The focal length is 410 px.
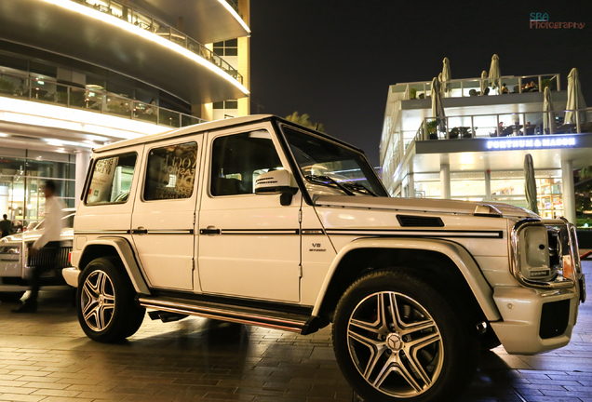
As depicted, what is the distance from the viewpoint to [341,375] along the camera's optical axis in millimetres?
3756

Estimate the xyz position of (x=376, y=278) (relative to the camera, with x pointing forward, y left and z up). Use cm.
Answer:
(295, -58, -56)

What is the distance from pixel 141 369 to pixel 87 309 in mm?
1468

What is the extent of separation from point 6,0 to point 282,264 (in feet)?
65.8

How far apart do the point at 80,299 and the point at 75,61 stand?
71.5 feet

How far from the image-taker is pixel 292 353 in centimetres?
453

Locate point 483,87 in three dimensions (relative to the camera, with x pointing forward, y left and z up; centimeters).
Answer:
(2467, -1121, 676)

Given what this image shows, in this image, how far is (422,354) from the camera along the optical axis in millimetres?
2953

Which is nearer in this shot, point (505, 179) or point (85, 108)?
point (85, 108)

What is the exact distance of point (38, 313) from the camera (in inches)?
267

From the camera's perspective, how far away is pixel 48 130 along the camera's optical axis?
58.6 feet

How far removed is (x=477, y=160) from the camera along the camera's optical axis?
19.8 m

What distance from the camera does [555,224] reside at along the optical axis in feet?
9.91

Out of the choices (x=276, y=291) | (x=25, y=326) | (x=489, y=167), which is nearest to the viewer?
(x=276, y=291)

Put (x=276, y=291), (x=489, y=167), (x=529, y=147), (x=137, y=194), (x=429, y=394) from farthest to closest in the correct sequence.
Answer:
(x=489, y=167) → (x=529, y=147) → (x=137, y=194) → (x=276, y=291) → (x=429, y=394)

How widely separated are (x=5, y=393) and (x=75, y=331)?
2.21m

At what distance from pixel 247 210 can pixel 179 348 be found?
207 centimetres

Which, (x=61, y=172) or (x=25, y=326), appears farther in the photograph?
(x=61, y=172)

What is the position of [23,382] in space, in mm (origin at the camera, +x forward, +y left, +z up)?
(3564, 2351, -1571)

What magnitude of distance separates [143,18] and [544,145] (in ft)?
66.5

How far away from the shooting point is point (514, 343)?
103 inches

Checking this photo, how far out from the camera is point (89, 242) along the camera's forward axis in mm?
4957

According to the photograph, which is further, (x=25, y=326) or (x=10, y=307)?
(x=10, y=307)
